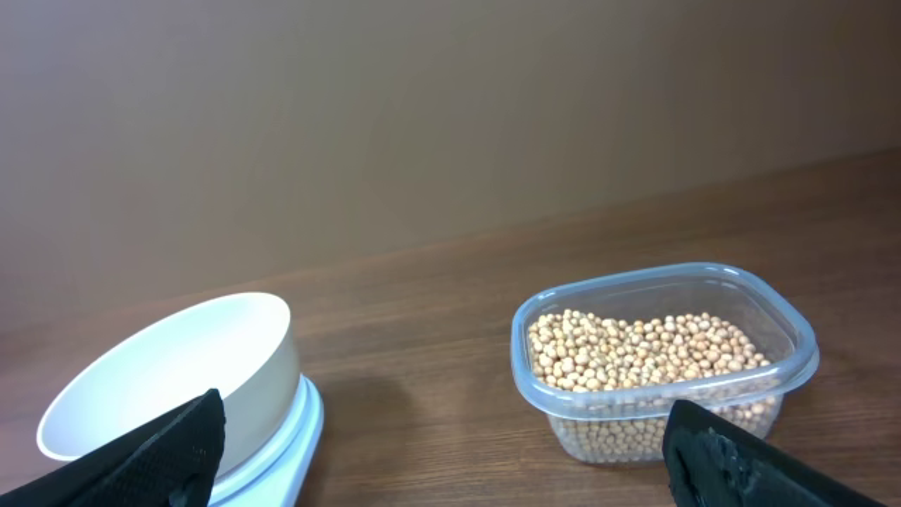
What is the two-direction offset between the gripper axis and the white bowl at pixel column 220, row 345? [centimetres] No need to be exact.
20 cm left / 16 cm down.
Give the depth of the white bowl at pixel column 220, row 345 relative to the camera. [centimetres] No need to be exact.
Roughly 39 cm.
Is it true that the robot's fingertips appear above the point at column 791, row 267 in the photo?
No.
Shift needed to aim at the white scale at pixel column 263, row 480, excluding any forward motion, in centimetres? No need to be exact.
12 cm left / 19 cm down.
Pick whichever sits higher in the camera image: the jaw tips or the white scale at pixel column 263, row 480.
The jaw tips.
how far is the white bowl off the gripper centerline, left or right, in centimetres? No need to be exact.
20 cm left.
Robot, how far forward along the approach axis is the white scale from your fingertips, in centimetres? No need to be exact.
Roughly 14 cm.
